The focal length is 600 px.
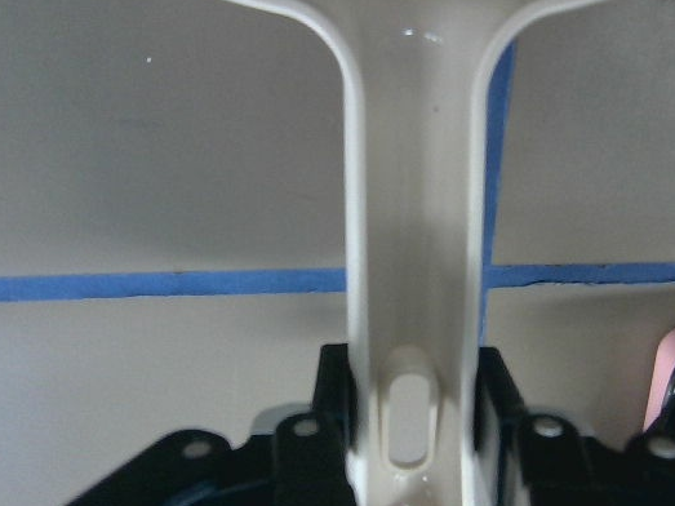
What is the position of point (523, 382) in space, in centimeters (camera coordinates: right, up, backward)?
(7.0, -4.9, -22.1)

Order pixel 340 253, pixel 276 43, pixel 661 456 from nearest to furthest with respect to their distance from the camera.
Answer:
pixel 661 456 → pixel 276 43 → pixel 340 253

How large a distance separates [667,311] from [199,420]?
0.18m

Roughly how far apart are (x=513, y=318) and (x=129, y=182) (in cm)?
13.8

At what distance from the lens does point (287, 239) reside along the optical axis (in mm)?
199

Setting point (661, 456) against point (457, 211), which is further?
point (457, 211)

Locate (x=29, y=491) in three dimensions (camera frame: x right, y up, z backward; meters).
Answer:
(-0.117, -0.091, -0.232)

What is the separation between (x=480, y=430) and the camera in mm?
137

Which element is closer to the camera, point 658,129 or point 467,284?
point 467,284

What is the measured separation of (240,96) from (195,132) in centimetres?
1.8

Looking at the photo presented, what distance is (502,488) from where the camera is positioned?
0.12 metres

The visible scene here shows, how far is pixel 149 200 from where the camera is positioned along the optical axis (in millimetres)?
194

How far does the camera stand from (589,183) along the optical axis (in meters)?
0.20

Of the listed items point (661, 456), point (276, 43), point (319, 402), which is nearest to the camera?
point (661, 456)

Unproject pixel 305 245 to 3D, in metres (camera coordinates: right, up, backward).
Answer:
(-0.011, 0.002, -0.201)

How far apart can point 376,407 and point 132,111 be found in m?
0.11

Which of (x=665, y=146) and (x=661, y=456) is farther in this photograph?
(x=665, y=146)

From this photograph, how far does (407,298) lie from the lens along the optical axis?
0.15m

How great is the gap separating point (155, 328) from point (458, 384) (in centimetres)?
11.3

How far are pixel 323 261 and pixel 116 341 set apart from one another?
78 millimetres

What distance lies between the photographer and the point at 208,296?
206 millimetres

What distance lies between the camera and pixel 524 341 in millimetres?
215

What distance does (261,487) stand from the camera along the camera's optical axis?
0.334ft
